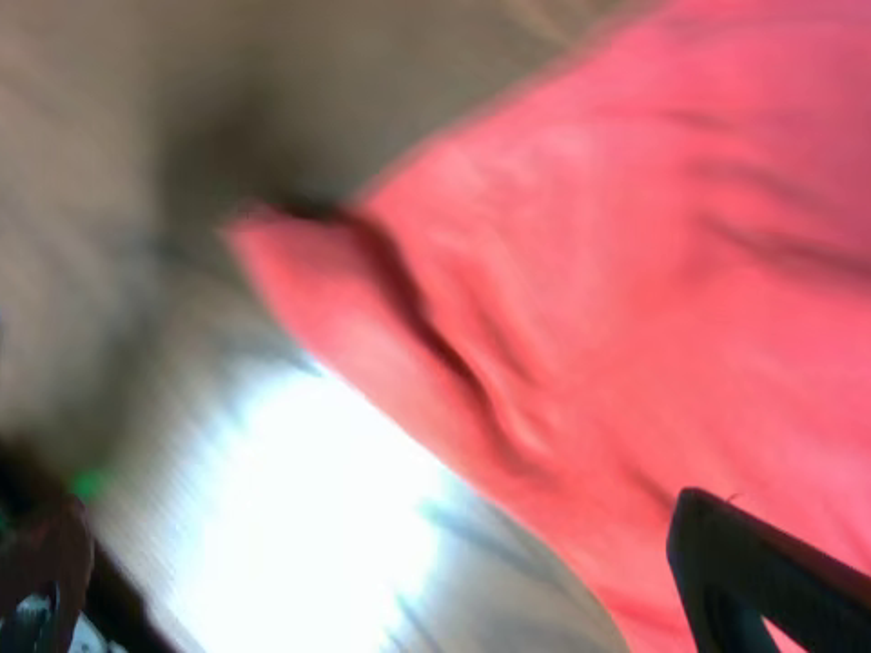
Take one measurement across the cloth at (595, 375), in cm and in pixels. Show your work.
Real size ≈ 24.9 cm
Edges: (595, 46), (595, 590)
Size in the image = 590 - 46 = 544 px
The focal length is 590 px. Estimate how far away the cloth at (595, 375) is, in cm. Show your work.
Distance from the camera = focal length × real size / size in the image = 590 × 24.9 / 544 = 27.0 cm
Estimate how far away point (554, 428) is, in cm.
27.6
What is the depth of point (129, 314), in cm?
33.8
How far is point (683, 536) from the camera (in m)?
0.090
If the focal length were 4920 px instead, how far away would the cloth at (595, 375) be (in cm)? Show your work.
Distance from the camera = focal length × real size / size in the image = 4920 × 24.9 / 544 = 225.2 cm
